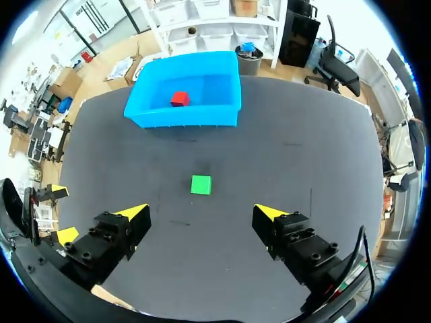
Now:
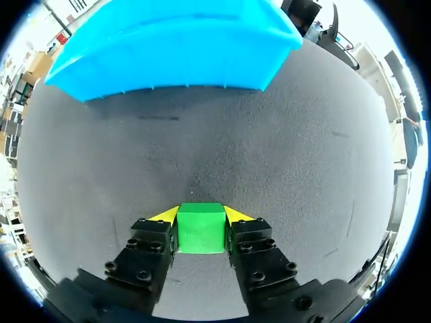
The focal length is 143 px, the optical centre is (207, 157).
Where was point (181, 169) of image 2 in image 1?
[196, 162]
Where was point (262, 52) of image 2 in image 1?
[228, 111]
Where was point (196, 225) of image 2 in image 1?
[200, 182]
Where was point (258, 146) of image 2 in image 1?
[232, 153]
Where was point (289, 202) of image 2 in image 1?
[249, 181]
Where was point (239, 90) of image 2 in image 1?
[224, 126]
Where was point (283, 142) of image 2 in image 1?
[246, 150]
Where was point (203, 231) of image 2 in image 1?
[202, 185]
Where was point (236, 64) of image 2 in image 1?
[219, 116]
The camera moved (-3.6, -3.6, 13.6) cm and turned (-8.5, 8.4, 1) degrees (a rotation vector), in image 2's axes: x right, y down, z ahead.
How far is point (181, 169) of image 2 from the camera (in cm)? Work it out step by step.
Match in image 1: (196, 162)
Lens distortion: small
Without the rotation = (196, 162) rotated by (8.5, -8.4, -1) degrees = (174, 141)
Parallax in y = 141 − 169 = -28 px
Pixels from centre = 141 − 157 = -16 px
Depth = (focal length × move down − pixels from centre × move ahead) ÷ parallax = (143 × (-3.6) − (-16) × 13.6) ÷ (-28) = (-514.8 − (-217.6)) ÷ (-28) = -297.2 ÷ (-28) = 10.6 cm
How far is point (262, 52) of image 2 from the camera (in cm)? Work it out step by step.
Match in image 1: (228, 111)
Lens distortion: too large to triangulate
Depth ≈ 7.0 cm
